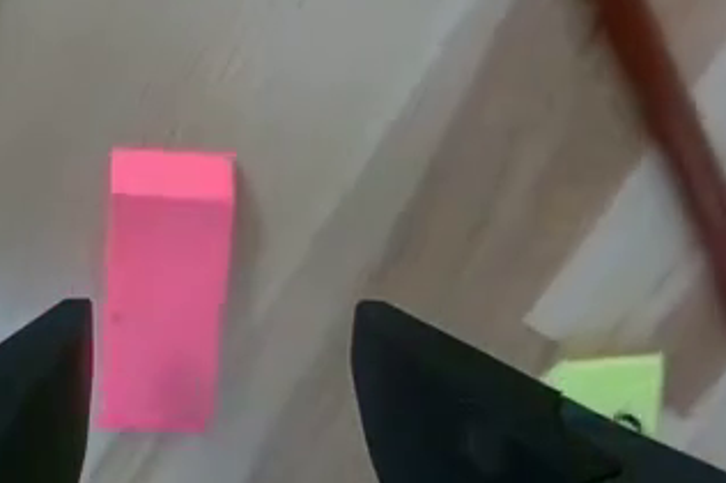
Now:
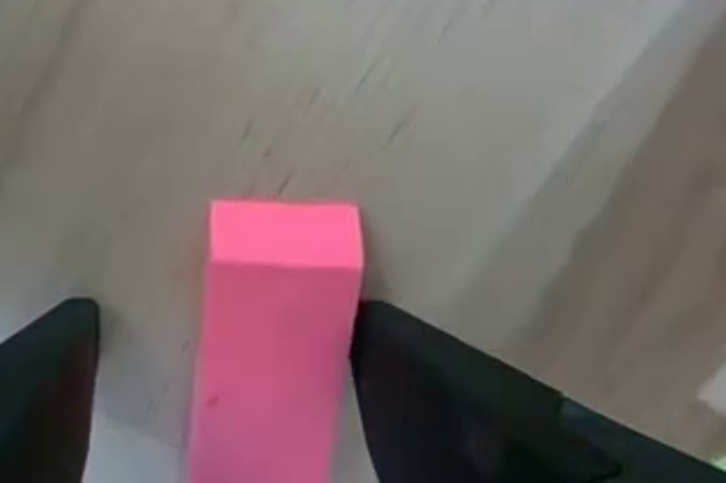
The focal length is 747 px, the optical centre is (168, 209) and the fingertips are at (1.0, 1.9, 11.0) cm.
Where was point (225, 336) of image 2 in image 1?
[124, 257]
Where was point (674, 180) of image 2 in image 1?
[487, 138]
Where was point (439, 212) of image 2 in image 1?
[299, 163]
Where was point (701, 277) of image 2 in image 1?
[517, 218]
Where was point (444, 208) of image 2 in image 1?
[302, 159]
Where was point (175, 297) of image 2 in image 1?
[82, 229]
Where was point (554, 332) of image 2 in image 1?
[401, 264]
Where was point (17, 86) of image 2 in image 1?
out of view
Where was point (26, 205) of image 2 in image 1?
out of view
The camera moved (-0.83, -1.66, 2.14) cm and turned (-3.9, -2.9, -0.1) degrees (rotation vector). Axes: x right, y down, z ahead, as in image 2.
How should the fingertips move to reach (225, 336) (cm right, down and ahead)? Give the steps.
Same point in image 1: (124, 257)
Lens distortion: small
Corrected for the turn = (124, 257) rotated by (3.9, 2.9, 0.1) degrees = (162, 206)
Shift in y = 206 − 336 = -130 px
Pixels from centre = 206 − 209 = -3 px
Depth = (focal length × move down − pixels from centre × move ahead) ÷ shift = (747 × (-1.66) − (-3) × 2.14) ÷ (-130) = (-1240.02 − (-6.42)) ÷ (-130) = -1233.6 ÷ (-130) = 9.5 cm
Right of the camera = (x − centre x) × depth ÷ focal length = (225 − 168) × 9.5 ÷ 747 = 0.7 cm
Down from the camera = (y − centre y) × depth ÷ focal length = (336 − 209) × 9.5 ÷ 747 = 1.6 cm
Offset = (right, down, depth) − fingertips = (0.7, 1.6, 9.5) − (1.0, 1.9, 11.0) = (-0.3, -0.3, -1.5) cm
Is that point where the fingertips would close? yes
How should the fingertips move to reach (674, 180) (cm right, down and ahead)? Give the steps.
Same point in image 1: (487, 138)
Lens distortion: small
Corrected for the turn = (487, 138) rotated by (3.9, 2.9, 0.1) degrees = (536, 85)
Shift in x = 536 − 674 = -138 px
Pixels from centre = 536 − 168 = 368 px
Depth = (focal length × move right − pixels from centre × move ahead) ÷ shift = (747 × (-0.83) − 368 × 2.14) ÷ (-138) = (-620.01 − 787.52) ÷ (-138) = -1407.53 ÷ (-138) = 10.2 cm
Right of the camera = (x − centre x) × depth ÷ focal length = (674 − 168) × 10.2 ÷ 747 = 6.9 cm
Down from the camera = (y − centre y) × depth ÷ focal length = (180 − 209) × 10.2 ÷ 747 = -0.4 cm
Offset = (right, down, depth) − fingertips = (6.9, -0.4, 10.2) − (1.0, 1.9, 11.0) = (5.9, -2.3, -0.8) cm
Is that point where the fingertips would close? no
